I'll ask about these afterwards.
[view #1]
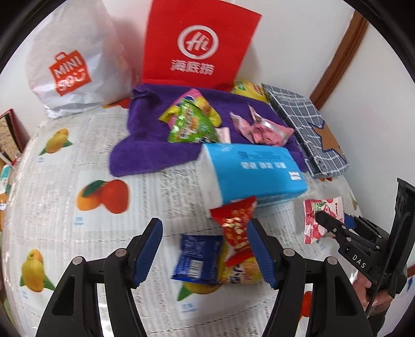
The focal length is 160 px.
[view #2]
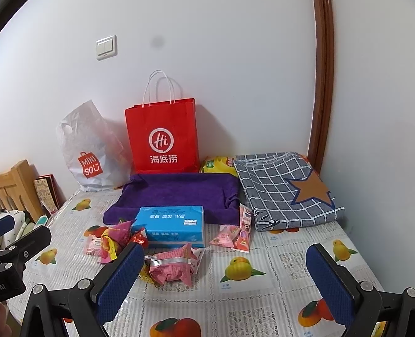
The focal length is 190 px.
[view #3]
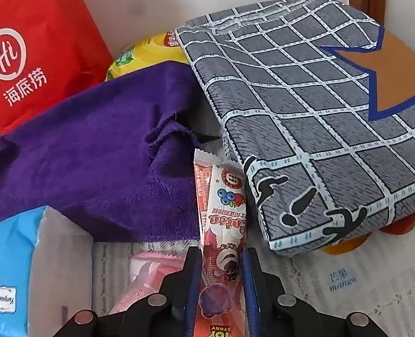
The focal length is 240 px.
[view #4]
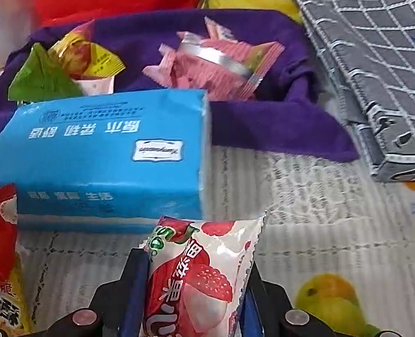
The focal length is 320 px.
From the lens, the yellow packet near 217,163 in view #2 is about 26.3 in away.
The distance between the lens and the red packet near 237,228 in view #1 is 6.1 in.
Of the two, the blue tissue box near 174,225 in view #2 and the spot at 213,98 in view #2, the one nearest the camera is the blue tissue box near 174,225 in view #2.
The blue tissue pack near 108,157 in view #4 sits 6.6 in from the camera.
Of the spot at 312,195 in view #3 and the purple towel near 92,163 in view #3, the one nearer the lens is the spot at 312,195 in view #3.
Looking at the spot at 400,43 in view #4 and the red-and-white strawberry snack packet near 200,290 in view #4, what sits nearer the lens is the red-and-white strawberry snack packet near 200,290 in view #4.
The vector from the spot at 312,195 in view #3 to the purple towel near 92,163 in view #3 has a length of 8.0 in.
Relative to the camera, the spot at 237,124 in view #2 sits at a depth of 27.2 in.
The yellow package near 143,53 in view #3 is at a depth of 11.7 in.
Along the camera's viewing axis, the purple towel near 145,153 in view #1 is 8.0 in out.
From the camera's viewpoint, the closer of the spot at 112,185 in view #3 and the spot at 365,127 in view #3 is the spot at 365,127 in view #3.
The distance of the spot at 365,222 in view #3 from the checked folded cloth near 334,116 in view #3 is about 3.6 in.
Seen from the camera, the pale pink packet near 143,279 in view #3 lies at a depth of 4.7 in.
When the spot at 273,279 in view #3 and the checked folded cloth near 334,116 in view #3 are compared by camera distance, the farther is the checked folded cloth near 334,116 in view #3.
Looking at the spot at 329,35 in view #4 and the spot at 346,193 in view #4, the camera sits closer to the spot at 346,193 in view #4.
